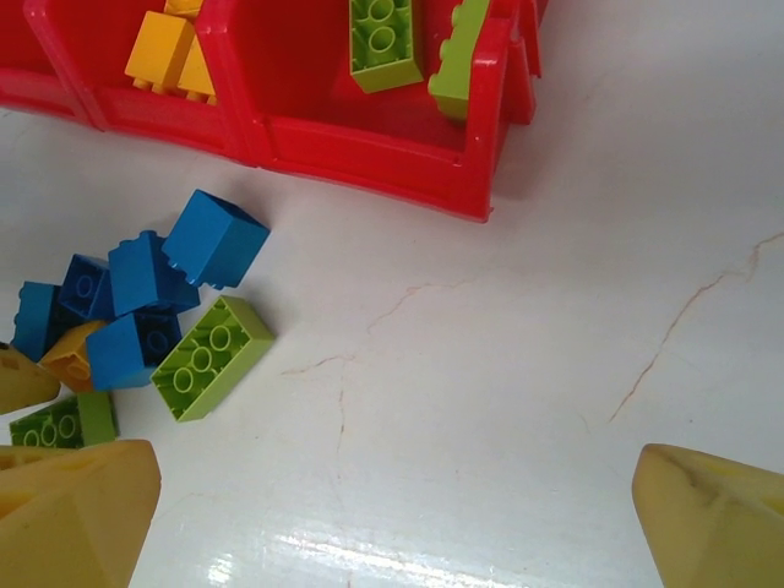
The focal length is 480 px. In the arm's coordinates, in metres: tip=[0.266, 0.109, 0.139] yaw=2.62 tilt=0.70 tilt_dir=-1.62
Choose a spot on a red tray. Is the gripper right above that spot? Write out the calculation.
Red tray: pixel (368, 167)
Going straight down, the gripper lands at: (497, 409)
Gap right in the image ≈ -0.046 m
Gap up in the image ≈ 0.103 m
Image right, in the arm's axes = (cos(yaw), sin(yaw)) = (cos(2.62), sin(2.62)) = (-0.867, 0.498)
Image up, in the arm's axes = (-sin(yaw), cos(yaw)) = (-0.498, -0.867)
Move = gap right × image right + gap up × image up = -0.046 × (-0.867, 0.498) + 0.103 × (-0.498, -0.867) = (-0.011, -0.112) m
Goal = tip + move = (0.266, 0.109) + (-0.011, -0.112) = (0.255, -0.003) m
Distance to move = √((-0.011)² + (-0.112)²) = 0.113 m
Lined up (within 0.02 m)? 0.113 ≥ 0.02, so no
